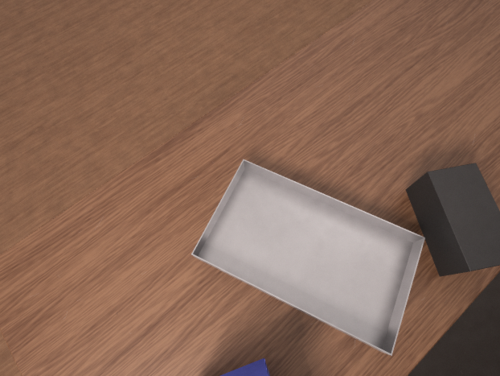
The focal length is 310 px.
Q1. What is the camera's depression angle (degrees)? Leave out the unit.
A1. 69

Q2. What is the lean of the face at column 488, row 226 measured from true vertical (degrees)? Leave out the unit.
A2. 90

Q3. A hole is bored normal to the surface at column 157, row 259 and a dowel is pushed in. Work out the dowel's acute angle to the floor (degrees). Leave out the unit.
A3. 90

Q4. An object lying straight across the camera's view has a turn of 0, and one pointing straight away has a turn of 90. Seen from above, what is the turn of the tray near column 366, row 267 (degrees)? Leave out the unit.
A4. 26

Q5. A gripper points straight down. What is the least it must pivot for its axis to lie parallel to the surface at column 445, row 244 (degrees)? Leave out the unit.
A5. 0

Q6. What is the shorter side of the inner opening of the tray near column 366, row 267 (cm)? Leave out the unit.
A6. 16.2

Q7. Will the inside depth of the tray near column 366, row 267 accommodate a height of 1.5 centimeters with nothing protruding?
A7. Yes.

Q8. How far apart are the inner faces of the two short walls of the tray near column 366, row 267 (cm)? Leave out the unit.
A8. 28.8

